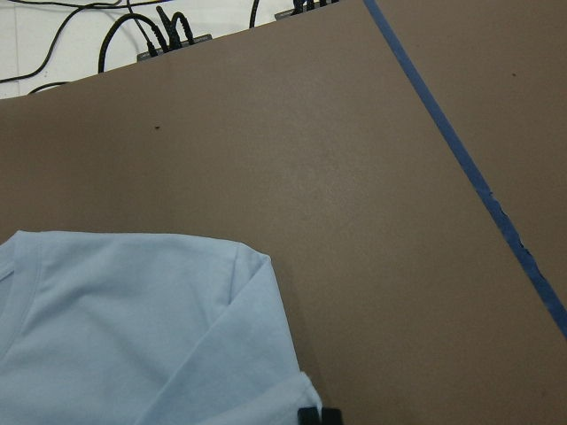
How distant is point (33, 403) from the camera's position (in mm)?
253

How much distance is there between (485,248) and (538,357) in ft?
0.24

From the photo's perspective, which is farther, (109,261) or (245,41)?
(245,41)

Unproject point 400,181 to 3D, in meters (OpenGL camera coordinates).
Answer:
(0.086, 0.022, -0.302)

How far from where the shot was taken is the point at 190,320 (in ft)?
0.88

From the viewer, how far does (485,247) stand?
277 mm

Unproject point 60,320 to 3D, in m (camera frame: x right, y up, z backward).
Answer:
(-0.150, -0.073, -0.275)

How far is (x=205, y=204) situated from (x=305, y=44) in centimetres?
17.5

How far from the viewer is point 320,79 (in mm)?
349

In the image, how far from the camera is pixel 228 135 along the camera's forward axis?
0.33 metres

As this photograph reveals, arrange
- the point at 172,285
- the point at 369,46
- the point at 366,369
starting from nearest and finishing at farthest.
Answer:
the point at 366,369, the point at 172,285, the point at 369,46

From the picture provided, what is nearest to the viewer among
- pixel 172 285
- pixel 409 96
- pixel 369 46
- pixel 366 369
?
pixel 366 369

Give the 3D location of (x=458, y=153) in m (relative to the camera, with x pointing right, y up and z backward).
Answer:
(0.131, 0.043, -0.309)

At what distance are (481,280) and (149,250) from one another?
8.93 inches

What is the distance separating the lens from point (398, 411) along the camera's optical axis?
0.24 metres

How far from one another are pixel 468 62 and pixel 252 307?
27.0 centimetres

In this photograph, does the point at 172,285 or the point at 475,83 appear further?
the point at 475,83

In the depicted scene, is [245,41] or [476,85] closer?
[476,85]

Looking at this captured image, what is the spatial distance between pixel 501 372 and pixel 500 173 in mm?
138

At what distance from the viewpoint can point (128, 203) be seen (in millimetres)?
310

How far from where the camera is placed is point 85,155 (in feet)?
1.09

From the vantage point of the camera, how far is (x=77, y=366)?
261 mm

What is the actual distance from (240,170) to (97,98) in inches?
5.94
